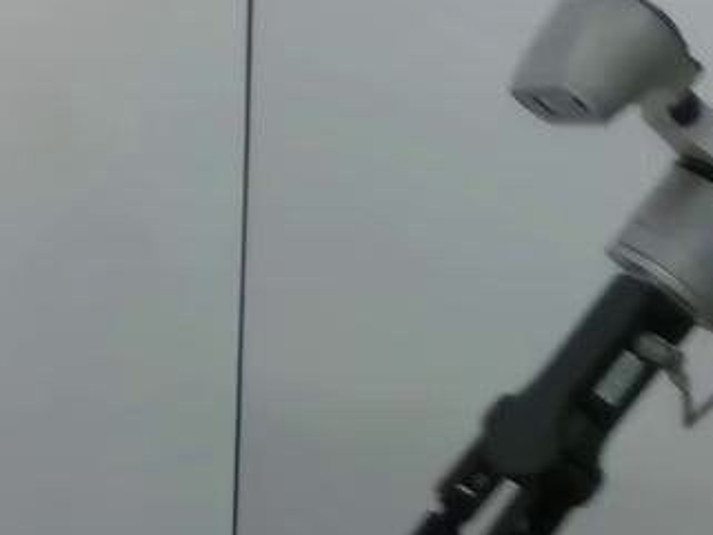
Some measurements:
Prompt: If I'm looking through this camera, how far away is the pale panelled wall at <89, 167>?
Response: Roughly 70.2 cm.

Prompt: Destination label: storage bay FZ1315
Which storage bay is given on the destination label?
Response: FZ1315

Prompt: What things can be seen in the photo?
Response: A black and grey robotic device, a bit of cable, and a pale surface with a dark vertical seam.

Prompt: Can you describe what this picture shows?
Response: A blurry robot arm or gripper in black and silver-grey reaches in from the right in front of a plain pale grey surface split by a thin dark vertical line.

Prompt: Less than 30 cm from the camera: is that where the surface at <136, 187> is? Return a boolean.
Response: false

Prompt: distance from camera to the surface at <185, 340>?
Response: 77.6 cm or so.

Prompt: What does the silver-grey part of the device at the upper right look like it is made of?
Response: Metal, or metal-coloured plastic

